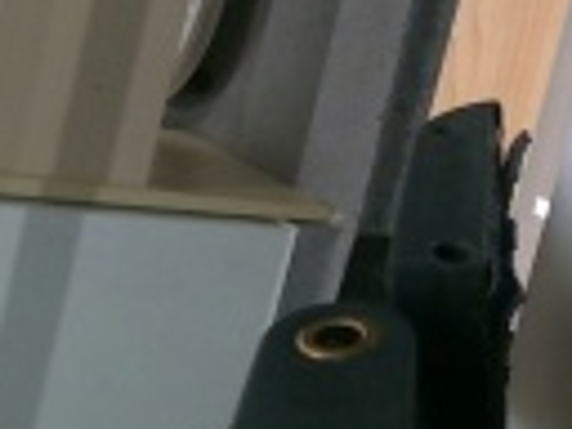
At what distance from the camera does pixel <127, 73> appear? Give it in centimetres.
roughly 139.1 centimetres
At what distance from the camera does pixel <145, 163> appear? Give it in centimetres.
roughly 144.0 centimetres
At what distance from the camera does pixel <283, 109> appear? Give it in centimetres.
roughly 174.5 centimetres
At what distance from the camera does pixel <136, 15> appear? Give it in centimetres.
roughly 137.3 centimetres
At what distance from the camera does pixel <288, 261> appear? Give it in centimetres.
roughly 156.7 centimetres
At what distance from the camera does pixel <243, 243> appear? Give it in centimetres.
roughly 152.0 centimetres
